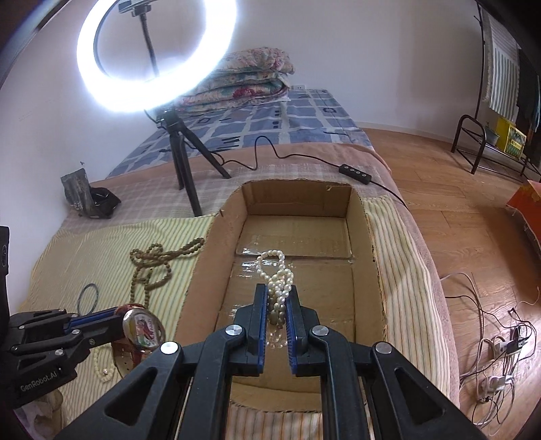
[request] Camera-wise, the point at (355,97) or the point at (154,138), which is closer?
[reply] the point at (154,138)
[request] Which is the more distant of the point at (340,327) and the point at (420,249)?
[reply] the point at (420,249)
[request] depth from camera for the point at (106,185)
[inches]
[reply] 21.3 inches
[request] camera distance: the point at (394,89) less than the point at (357,279)? Reply YES or NO.
[reply] NO
[request] Could you tell me how far apart the point at (420,249) and the point at (394,89) really are? [inches]
[reply] 61.2 inches
